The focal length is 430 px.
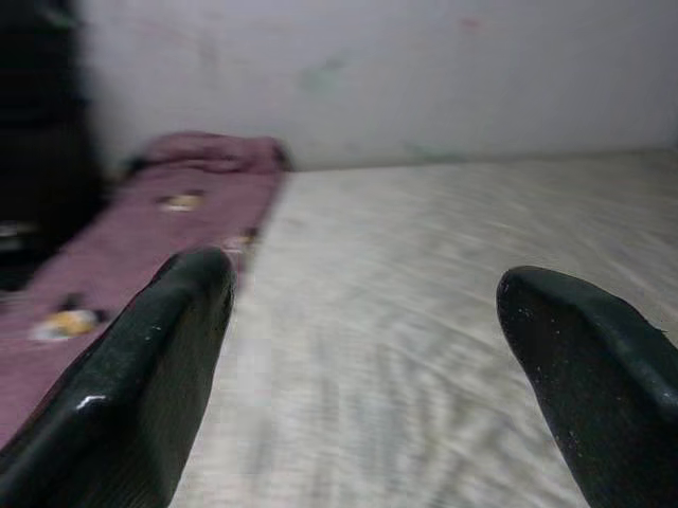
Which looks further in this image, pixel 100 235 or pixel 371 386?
pixel 100 235

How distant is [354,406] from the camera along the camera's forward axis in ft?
1.77

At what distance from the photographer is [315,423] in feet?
1.72

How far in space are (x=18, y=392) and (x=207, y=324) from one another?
0.66 metres

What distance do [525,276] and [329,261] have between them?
29.50 inches

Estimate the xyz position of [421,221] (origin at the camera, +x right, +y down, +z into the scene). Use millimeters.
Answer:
(175, -75, 962)

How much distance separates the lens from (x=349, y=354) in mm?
622

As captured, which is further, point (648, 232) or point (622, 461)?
point (648, 232)

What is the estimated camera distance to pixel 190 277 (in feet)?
0.27

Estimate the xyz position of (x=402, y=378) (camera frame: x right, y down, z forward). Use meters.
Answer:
(0.079, 0.165, 0.577)

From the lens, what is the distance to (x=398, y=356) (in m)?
0.61

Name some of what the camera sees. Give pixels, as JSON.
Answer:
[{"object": "wall", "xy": [424, 74]}]

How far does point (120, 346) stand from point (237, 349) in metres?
0.61

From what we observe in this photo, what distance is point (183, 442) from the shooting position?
0.08 meters

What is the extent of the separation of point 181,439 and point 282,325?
0.62 metres

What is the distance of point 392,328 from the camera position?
66.1 centimetres

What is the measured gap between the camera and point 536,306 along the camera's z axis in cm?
8.7
